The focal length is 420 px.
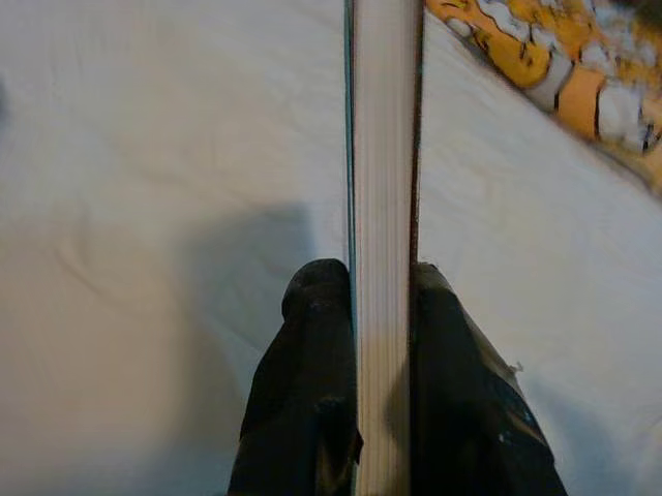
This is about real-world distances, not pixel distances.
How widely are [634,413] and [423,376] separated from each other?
16.67 inches

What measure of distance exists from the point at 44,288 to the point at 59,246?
2.8 cm

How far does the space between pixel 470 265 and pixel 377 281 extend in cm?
32.6

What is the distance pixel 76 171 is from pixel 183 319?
12.5 cm

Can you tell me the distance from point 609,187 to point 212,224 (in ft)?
1.78

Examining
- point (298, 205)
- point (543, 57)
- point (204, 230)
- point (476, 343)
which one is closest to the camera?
point (476, 343)

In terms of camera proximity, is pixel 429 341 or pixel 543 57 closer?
pixel 429 341

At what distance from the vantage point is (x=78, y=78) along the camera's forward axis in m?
0.32

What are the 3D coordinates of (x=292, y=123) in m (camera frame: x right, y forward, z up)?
(-0.037, 0.386, 0.115)

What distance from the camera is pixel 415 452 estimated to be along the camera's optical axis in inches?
2.64

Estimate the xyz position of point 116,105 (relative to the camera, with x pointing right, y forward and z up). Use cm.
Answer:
(-16.3, 31.5, 10.8)

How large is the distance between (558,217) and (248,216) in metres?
0.36

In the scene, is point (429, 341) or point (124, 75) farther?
point (124, 75)

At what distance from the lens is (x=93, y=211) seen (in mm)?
259

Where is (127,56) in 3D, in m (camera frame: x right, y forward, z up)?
(-0.172, 0.350, 0.162)

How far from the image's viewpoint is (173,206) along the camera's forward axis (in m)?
0.28

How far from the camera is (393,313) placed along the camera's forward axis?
0.230ft

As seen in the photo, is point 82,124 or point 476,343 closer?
point 476,343

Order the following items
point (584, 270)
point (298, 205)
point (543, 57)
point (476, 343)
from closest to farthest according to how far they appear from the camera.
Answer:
point (476, 343), point (298, 205), point (584, 270), point (543, 57)

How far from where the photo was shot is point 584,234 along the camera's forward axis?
0.48 meters

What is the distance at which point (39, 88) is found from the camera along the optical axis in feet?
0.97

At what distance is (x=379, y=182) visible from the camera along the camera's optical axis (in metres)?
0.07

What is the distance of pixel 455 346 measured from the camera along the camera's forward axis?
0.07 m
